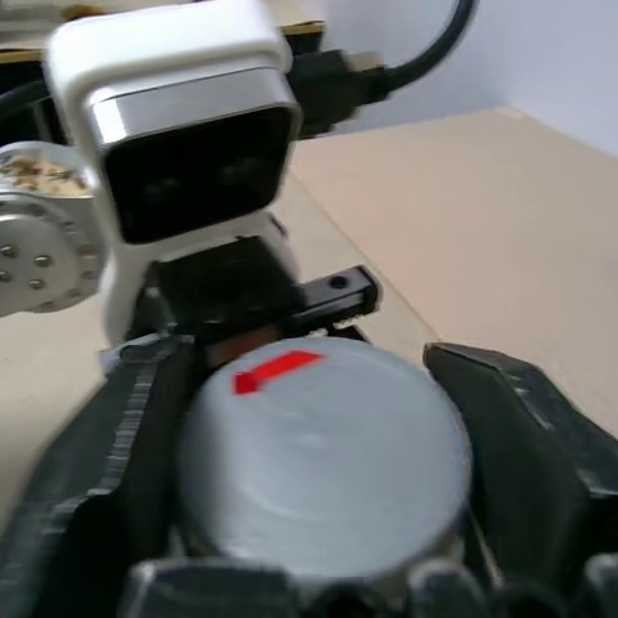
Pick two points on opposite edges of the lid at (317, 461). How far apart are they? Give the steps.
True size ≈ 4.5 cm
Opposite edges: (184, 425), (467, 502)
Size in the image = √((467 − 184)² + (502 − 425)²) = 293 px
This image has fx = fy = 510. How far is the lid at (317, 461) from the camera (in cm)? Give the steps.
Distance from the camera = focal length × true size ÷ size in the image = 510 × 4.5 ÷ 293 = 7.8 cm
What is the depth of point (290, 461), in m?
0.08
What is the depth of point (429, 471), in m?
0.07
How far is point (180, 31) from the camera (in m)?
0.10
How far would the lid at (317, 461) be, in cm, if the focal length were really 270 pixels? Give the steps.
Distance from the camera = focal length × true size ÷ size in the image = 270 × 4.5 ÷ 293 = 4.1 cm
